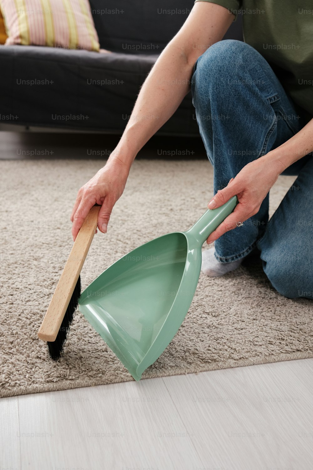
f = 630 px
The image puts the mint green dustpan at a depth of 36.4 inches.
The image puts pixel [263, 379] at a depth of 34.0 inches.
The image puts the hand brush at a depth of 32.4 inches.
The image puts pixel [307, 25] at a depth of 41.3 inches.
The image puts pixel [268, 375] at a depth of 34.3 inches.
